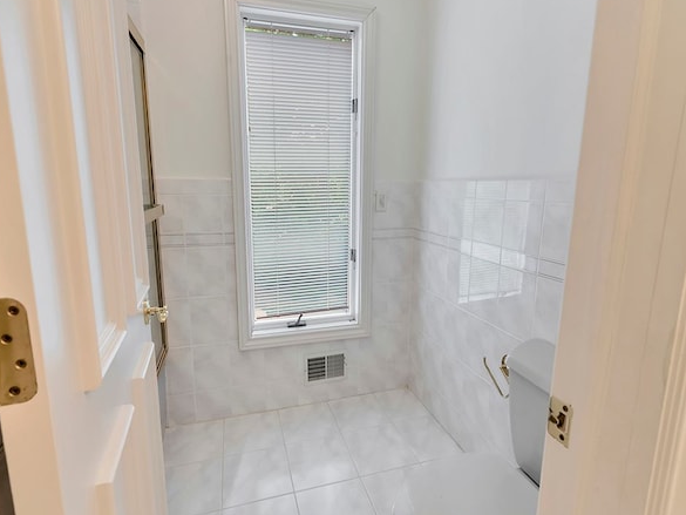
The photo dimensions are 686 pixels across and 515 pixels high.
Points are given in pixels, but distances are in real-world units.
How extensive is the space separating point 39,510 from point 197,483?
1578mm

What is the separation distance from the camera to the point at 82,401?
18.1 inches

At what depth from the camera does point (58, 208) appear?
41cm

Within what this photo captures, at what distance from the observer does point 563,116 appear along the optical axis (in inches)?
51.3

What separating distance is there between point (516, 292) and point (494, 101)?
778 mm

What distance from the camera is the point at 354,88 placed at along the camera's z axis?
2108 mm

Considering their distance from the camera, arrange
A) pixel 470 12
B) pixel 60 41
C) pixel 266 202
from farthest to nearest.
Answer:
pixel 266 202, pixel 470 12, pixel 60 41

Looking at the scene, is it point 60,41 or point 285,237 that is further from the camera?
point 285,237

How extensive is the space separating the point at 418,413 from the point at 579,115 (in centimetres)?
168

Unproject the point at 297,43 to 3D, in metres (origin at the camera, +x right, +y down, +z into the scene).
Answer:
(-0.23, -1.07, 2.01)

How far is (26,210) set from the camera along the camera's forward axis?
1.09ft

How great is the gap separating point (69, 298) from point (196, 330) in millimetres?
1695

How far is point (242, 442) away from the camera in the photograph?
1979mm

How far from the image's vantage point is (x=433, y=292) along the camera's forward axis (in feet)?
7.00

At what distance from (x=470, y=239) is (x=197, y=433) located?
168 centimetres

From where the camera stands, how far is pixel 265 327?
2.18 meters

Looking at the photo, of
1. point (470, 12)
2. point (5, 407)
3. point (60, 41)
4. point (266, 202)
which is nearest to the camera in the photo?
point (5, 407)

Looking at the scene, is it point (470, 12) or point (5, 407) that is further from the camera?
point (470, 12)

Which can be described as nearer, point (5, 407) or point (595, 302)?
point (5, 407)

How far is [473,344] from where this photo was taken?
70.9 inches

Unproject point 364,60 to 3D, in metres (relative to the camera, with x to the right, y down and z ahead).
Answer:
(0.11, -1.00, 2.03)

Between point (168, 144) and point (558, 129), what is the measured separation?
5.30 ft

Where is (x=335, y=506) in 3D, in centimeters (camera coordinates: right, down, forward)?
(-3, 101, 159)
